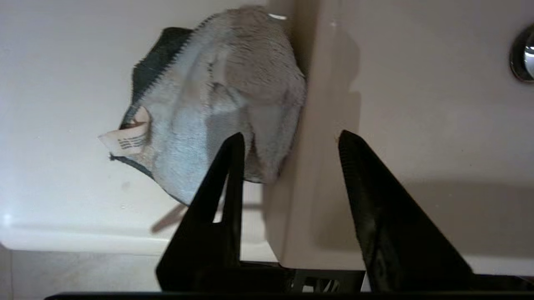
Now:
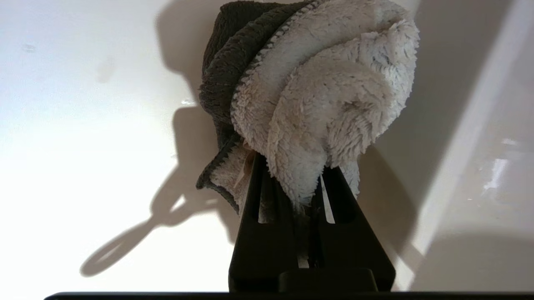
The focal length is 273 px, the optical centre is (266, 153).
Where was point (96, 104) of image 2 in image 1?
[81, 89]
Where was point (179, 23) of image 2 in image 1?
[125, 26]
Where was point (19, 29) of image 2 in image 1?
[31, 47]
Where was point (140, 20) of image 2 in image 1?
[101, 29]
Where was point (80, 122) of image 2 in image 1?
[72, 102]
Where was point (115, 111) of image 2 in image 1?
[93, 92]
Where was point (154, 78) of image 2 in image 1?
[116, 65]
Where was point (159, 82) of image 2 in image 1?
[119, 68]
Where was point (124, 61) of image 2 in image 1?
[95, 57]
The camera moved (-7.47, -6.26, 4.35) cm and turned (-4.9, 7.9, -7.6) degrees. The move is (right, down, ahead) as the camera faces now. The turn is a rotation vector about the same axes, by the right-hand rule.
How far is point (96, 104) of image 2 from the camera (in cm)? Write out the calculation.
In image 1: (81, 89)
Lens distortion: small
With the camera's turn undone = (81, 89) rotated by (4.9, -7.9, 7.6) degrees = (27, 24)
Parallax in y = 24 − 104 = -80 px
Pixels from centre = 24 − 153 = -129 px
Depth = (focal length × move down − pixels from centre × move ahead) ÷ parallax = (273 × (-6.26) − (-129) × 4.35) ÷ (-80) = (-1708.98 − (-561.15)) ÷ (-80) = -1147.83 ÷ (-80) = 14.3 cm
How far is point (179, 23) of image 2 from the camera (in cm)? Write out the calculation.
In image 1: (125, 26)
Lens distortion: small
With the camera's turn undone = (125, 26) rotated by (4.9, -7.9, 7.6) degrees = (87, -39)
Parallax in x = 87 − 179 = -92 px
Pixels from centre = 87 − 266 = -179 px
Depth = (focal length × move right − pixels from centre × move ahead) ÷ parallax = (273 × (-7.47) − (-179) × 4.35) ÷ (-92) = (-2039.31 − (-778.65)) ÷ (-92) = -1260.66 ÷ (-92) = 13.7 cm
